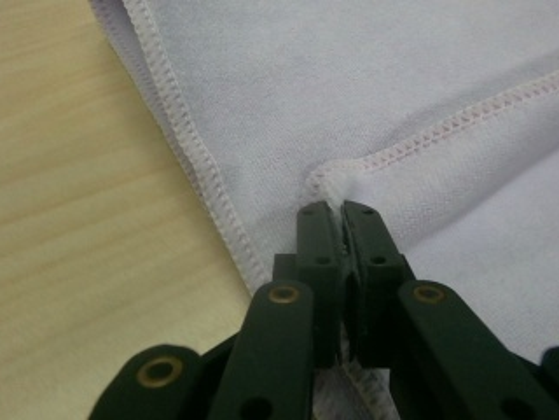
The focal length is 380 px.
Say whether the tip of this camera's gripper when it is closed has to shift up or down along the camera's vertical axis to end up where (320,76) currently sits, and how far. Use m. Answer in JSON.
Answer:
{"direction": "up", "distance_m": 0.058}

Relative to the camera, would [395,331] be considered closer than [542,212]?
Yes

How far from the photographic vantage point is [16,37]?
15.1cm

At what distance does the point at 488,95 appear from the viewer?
15.3 centimetres

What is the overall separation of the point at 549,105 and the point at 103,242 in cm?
17.8

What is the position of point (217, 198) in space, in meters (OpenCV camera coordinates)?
(-0.016, -0.003, 0.101)

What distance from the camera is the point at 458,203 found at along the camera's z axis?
0.12 m

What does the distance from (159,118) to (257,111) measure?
3.1 centimetres

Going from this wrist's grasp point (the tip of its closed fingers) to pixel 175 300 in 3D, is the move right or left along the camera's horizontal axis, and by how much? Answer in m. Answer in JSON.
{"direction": "left", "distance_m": 0.045}

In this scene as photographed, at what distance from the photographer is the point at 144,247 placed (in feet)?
0.38

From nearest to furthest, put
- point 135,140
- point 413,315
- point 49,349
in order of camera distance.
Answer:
point 413,315 → point 49,349 → point 135,140

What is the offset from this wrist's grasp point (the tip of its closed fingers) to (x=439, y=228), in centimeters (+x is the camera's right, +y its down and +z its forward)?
(3.5, -0.2, 0.5)

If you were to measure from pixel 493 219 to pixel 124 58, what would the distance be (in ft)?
0.43

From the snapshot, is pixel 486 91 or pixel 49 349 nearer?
pixel 49 349

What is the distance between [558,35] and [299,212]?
17.5 centimetres

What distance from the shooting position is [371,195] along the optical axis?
0.375ft

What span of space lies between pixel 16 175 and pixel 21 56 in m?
0.05

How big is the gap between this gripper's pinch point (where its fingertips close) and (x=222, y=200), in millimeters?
34

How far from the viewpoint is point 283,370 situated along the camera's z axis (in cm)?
5.3

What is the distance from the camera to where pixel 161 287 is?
0.11 metres

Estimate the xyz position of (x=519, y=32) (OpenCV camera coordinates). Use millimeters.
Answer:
(116, -86, 176)

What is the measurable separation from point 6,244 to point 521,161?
0.576 feet

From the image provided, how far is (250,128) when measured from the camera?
122 mm

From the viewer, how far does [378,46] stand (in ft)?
0.53

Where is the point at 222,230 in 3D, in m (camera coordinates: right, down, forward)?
(-0.015, 0.005, 0.102)

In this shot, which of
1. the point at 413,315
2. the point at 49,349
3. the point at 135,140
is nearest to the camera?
the point at 413,315

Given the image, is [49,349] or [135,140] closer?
[49,349]
